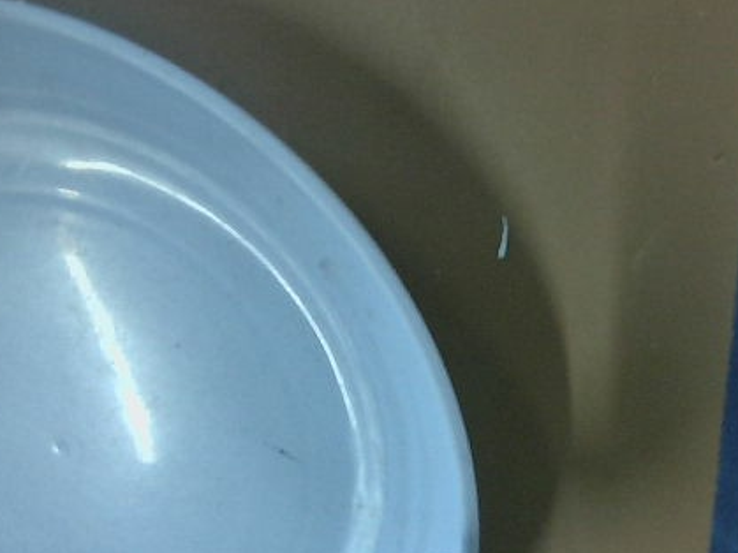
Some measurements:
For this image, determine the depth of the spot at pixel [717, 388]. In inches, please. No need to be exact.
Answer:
6 inches
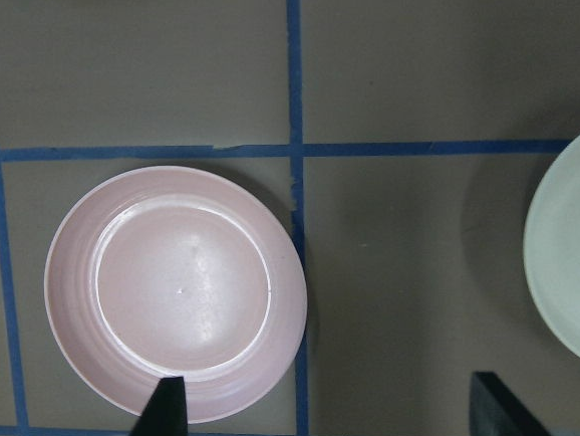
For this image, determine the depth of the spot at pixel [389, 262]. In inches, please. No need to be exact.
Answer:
14 inches
